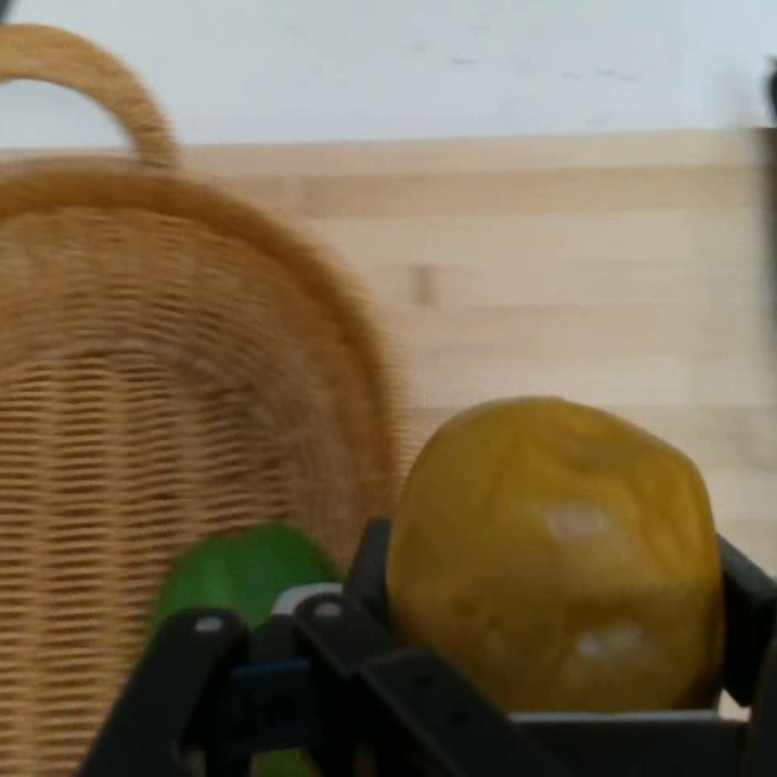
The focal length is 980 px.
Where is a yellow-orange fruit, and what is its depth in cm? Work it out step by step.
Location: (552, 554)
Edge pixels: (387, 555), (719, 555)
Size in pixels = 719 − 387 = 332 px
True size ≈ 4.9 cm
Depth = focal length × true size / size in pixels = 980 × 4.9 / 332 = 14.5 cm
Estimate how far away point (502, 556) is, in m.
0.137
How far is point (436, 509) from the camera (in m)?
0.148
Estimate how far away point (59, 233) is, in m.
0.406
